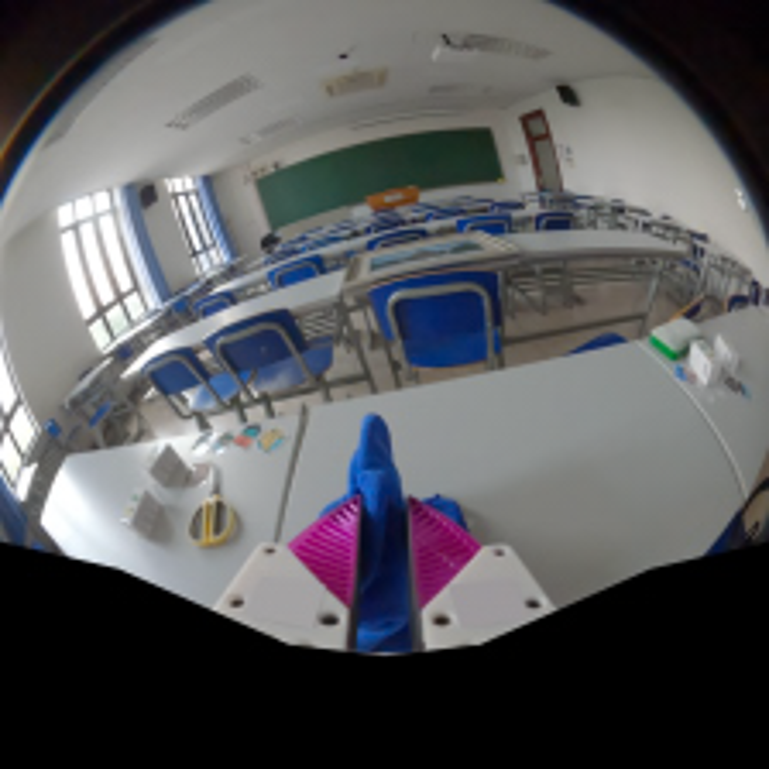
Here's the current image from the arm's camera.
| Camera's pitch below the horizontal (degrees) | 35 degrees |
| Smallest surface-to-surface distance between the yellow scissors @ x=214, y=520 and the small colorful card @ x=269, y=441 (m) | 0.08 meters |
